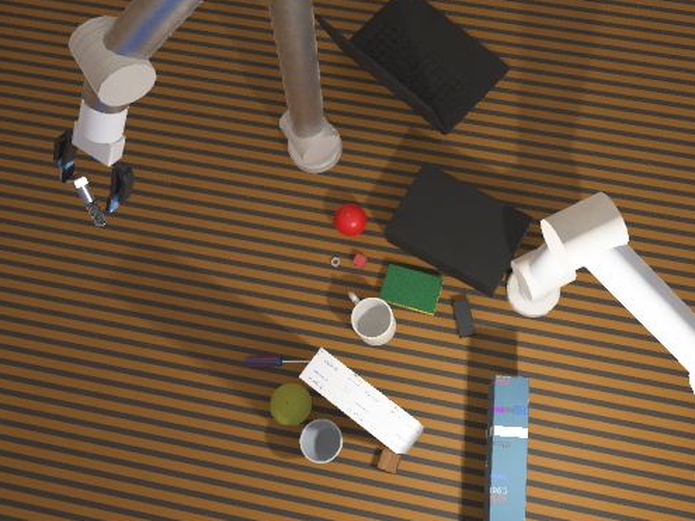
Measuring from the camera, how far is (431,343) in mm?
1536

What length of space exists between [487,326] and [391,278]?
0.210 metres

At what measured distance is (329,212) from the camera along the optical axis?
162.5 cm

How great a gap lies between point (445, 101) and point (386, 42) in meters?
0.190

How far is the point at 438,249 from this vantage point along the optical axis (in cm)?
148.9

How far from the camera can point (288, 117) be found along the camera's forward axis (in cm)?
154.5

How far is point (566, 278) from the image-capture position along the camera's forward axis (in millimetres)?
1324

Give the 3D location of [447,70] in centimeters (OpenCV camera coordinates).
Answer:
(21.2, -40.5, 165.5)

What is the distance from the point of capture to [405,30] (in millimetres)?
1689

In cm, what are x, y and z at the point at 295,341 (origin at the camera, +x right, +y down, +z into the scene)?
(-10.1, 15.9, 157.0)

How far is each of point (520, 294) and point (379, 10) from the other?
0.700m

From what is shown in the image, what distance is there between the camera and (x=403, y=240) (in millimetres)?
1502

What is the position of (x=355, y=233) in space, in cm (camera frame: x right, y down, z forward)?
(1.7, -5.3, 157.1)

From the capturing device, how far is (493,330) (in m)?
1.527

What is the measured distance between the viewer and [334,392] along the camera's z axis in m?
1.230
